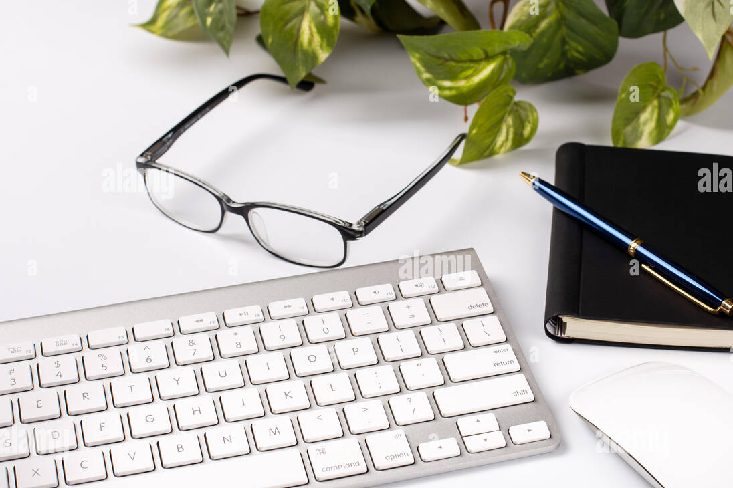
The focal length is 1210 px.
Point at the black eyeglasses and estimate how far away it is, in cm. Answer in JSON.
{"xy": [263, 217], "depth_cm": 56.8}
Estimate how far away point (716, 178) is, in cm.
58.2
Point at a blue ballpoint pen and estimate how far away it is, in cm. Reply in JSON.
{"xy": [637, 251], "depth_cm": 53.6}
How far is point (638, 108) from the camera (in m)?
0.608
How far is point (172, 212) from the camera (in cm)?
58.4
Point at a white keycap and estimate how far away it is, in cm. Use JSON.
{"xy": [186, 486], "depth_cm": 46.3}
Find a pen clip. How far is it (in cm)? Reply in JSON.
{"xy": [690, 297], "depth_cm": 52.2}
